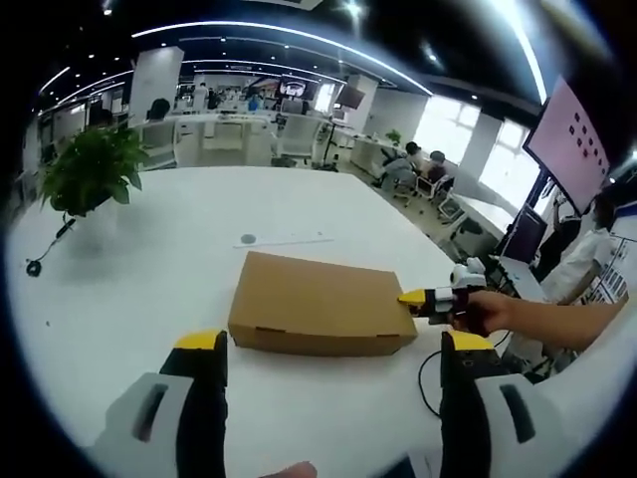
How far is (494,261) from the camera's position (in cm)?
63.3

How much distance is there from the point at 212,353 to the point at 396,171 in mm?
3629

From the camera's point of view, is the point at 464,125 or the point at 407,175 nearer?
the point at 407,175

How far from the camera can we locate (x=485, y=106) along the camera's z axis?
10.660 ft

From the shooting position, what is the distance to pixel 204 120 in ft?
7.481

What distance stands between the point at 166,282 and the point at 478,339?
501 millimetres

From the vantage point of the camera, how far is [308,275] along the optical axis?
0.358 metres

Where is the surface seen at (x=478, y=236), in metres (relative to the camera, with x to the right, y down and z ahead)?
(1.901, -0.080, 2.226)

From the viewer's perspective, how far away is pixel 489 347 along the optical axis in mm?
74

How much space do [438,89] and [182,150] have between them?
615.2cm

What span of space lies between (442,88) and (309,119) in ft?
15.241

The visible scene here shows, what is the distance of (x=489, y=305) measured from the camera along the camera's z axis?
0.946 feet

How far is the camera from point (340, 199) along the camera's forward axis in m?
0.888

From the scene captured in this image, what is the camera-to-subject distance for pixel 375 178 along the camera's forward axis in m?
3.998

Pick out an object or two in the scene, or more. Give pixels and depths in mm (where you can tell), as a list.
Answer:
- black cable (46, 254)
- green plant (88, 175)
- brown box (317, 305): 313 mm
- white table (159, 269): 357 mm

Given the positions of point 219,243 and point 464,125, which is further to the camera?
point 464,125

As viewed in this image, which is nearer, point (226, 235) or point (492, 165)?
point (226, 235)

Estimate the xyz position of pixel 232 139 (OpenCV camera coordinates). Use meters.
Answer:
(-2.180, -2.279, 3.898)
